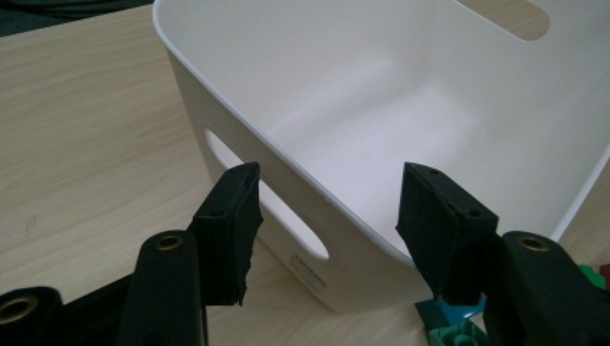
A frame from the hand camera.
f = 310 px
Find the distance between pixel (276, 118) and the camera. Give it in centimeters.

27.8cm

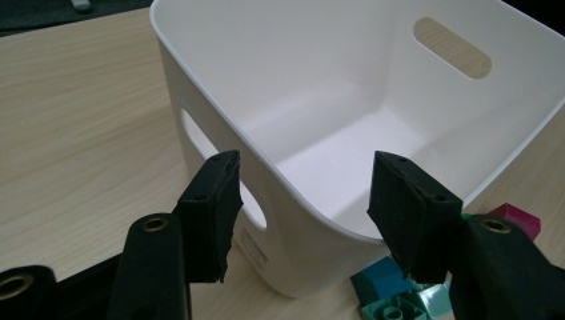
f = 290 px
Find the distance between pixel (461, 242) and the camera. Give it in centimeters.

6.8cm

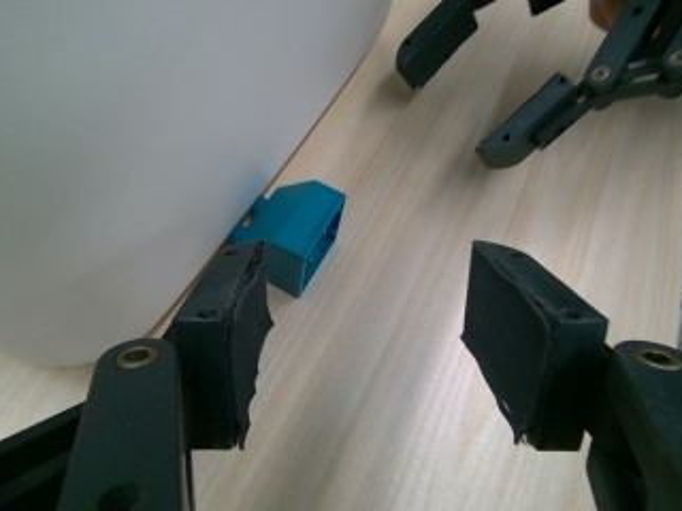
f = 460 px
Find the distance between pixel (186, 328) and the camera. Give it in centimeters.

7.4cm

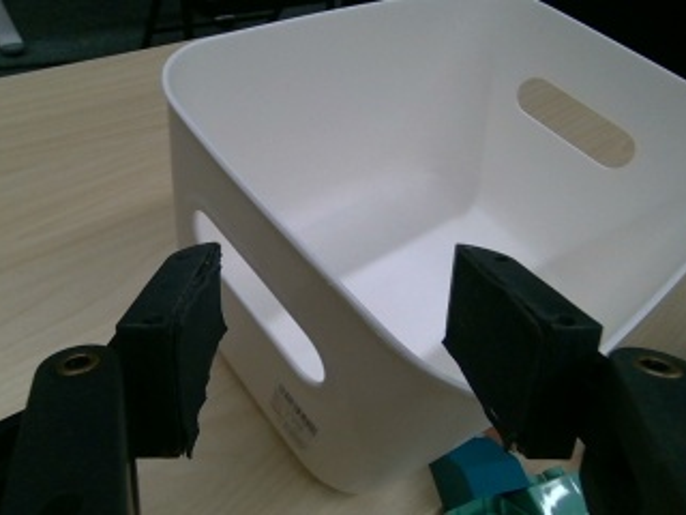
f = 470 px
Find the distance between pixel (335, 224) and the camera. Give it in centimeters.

33.9cm

